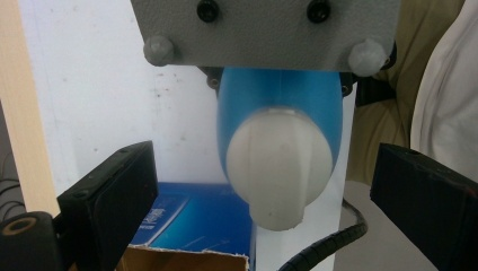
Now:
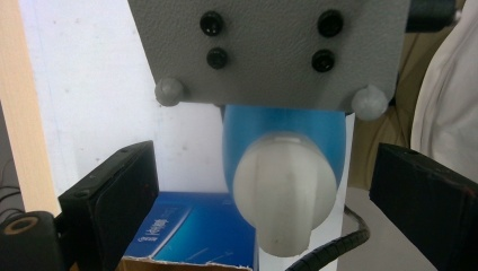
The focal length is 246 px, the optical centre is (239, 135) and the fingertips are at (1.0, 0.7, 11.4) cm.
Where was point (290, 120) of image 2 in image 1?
[285, 94]
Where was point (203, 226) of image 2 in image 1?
[200, 215]
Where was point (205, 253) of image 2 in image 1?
[202, 241]
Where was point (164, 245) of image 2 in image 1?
[160, 233]
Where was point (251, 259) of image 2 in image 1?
[248, 247]
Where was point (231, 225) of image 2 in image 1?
[229, 214]
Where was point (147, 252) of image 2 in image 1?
[143, 240]
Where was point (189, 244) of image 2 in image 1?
[186, 232]
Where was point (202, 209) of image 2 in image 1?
[199, 199]
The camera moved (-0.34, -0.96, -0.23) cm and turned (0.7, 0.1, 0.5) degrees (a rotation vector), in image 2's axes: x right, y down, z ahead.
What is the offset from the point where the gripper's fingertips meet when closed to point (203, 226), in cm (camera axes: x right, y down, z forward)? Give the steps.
Same point in image 1: (200, 215)
Lens distortion: small
Without the rotation = (200, 215) rotated by (-0.7, -0.1, -0.5) degrees = (200, 219)
Disparity in y = 219 - 226 = -7 px, too small to triangulate
Depth by eye ~ 31.1 cm
Right of the camera = (x - centre x) * depth / focal length = (203 - 239) * 31.1 / 246 = -4.6 cm
Down from the camera = (y - centre y) * depth / focal length = (226 - 135) * 31.1 / 246 = 11.5 cm
From the fingertips = (right, down, depth) - fingertips = (-4.6, 11.5, 31.1) - (1.0, 0.7, 11.4) = (-5.6, 10.8, 19.7) cm
Between the fingers? no
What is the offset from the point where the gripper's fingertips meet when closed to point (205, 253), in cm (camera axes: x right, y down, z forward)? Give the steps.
Same point in image 1: (202, 241)
Lens distortion: small
Without the rotation = (202, 241) rotated by (-0.7, -0.1, -0.5) degrees = (202, 245)
Disparity in y = 245 - 253 = -8 px, too small to triangulate
Depth by eye ~ 26.1 cm
Right of the camera = (x - centre x) * depth / focal length = (205 - 239) * 26.1 / 246 = -3.6 cm
Down from the camera = (y - centre y) * depth / focal length = (253 - 135) * 26.1 / 246 = 12.5 cm
From the fingertips = (right, down, depth) - fingertips = (-3.6, 12.5, 26.1) - (1.0, 0.7, 11.4) = (-4.6, 11.8, 14.7) cm
Between the fingers? no
